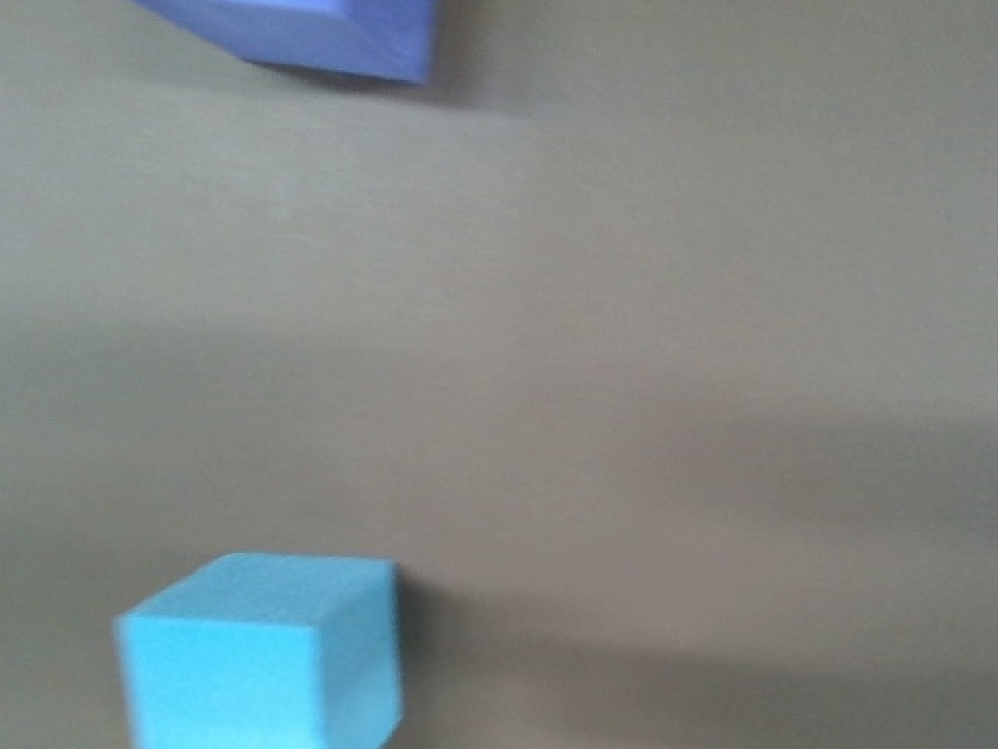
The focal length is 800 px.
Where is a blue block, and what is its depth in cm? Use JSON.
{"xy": [258, 661], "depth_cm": 21.8}
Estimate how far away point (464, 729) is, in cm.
28.1
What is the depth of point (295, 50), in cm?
21.3
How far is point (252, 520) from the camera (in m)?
0.27
